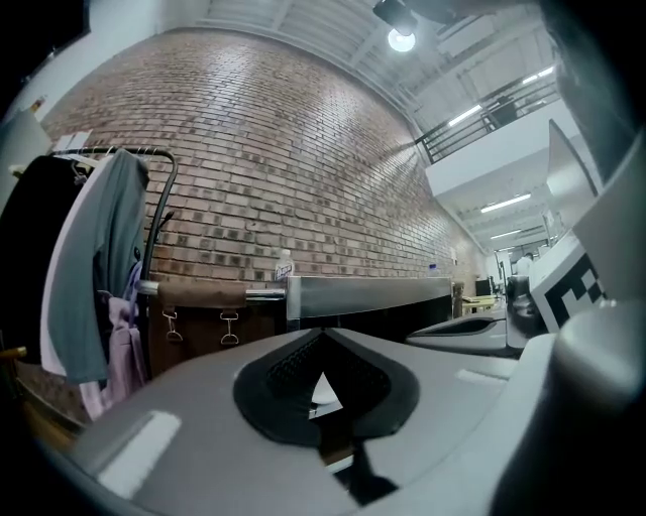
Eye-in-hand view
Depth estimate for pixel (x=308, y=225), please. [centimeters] 85 cm
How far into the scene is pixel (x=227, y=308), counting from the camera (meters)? 0.22 m
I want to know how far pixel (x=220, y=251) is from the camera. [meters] 0.60 m
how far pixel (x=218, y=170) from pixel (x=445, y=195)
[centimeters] 304 cm
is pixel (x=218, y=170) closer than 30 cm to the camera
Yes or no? No
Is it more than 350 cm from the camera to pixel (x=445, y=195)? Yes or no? No
